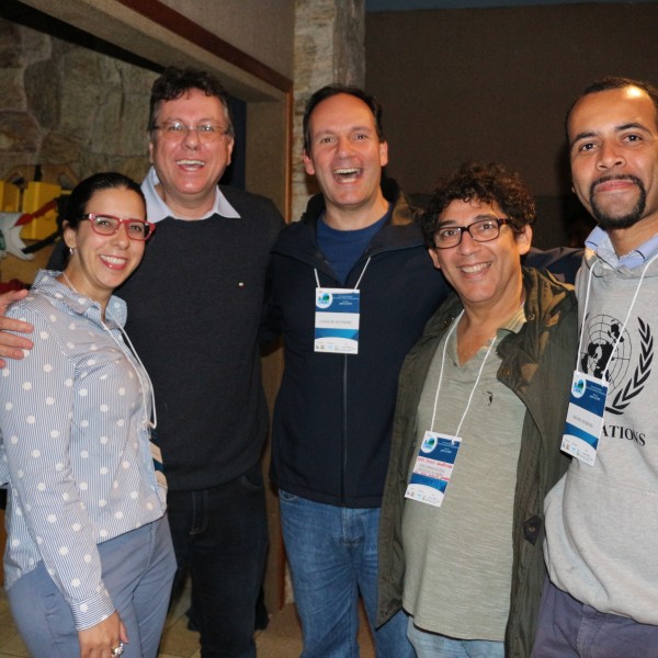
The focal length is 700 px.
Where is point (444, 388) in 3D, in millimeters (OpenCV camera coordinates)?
(313, 161, 1901)

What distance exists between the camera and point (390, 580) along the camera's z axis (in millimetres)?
2031

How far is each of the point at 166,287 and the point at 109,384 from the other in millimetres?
517

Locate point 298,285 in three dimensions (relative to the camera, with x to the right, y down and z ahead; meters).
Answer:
(-0.10, -0.14, 2.28)

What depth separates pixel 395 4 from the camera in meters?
4.09

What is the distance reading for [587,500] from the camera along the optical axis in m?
1.57

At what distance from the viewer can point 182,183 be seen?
2.20 meters

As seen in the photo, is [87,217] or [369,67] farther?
[369,67]

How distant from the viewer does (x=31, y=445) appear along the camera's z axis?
1582 mm

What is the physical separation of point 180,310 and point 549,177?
2680mm

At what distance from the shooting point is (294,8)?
143 inches

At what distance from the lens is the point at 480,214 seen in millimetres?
1921

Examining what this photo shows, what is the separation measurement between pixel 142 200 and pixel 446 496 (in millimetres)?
1161

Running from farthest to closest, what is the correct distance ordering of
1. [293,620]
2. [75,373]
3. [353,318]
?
1. [293,620]
2. [353,318]
3. [75,373]

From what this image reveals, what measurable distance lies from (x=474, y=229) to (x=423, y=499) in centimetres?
74

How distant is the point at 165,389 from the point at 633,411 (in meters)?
1.33

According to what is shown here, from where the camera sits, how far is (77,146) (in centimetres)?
426

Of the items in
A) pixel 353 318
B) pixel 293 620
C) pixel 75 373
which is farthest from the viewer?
pixel 293 620

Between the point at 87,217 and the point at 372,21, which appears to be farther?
the point at 372,21

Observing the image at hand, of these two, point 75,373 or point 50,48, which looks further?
point 50,48

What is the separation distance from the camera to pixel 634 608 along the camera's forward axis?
149 cm

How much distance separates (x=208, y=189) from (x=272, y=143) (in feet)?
4.57

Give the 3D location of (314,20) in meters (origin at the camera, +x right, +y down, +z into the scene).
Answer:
(-0.08, -1.58, 3.61)
